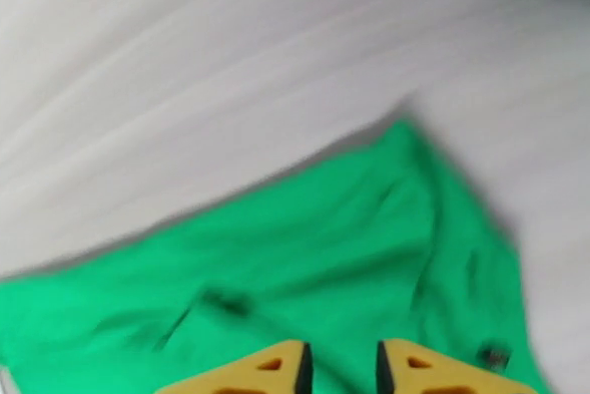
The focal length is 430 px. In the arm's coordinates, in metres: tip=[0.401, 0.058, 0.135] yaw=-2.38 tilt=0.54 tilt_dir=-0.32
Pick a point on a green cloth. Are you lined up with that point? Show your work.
Green cloth: at (369, 247)
Where the gripper would land: (422, 243)
Gap right in the picture ≈ -0.028 m
Gap up in the picture ≈ -0.004 m
Picture right, in the arm's axes = (cos(yaw), sin(yaw)) = (cos(-2.38), sin(-2.38)) = (-0.724, -0.690)
Picture up, in the arm's axes = (-sin(yaw), cos(yaw)) = (0.690, -0.724)
Move = gap right * picture right + gap up * picture up = -0.028 * (-0.724, -0.690) + (-0.004) * (0.690, -0.724) = (0.018, 0.022) m
New position = tip + move = (0.401, 0.058) + (0.018, 0.022) = (0.419, 0.080) m
Distance to move = sqrt(0.018^2 + 0.022^2) = 0.028 m
Lined up (within 0.02 m)? 0.028 >= 0.02, so no
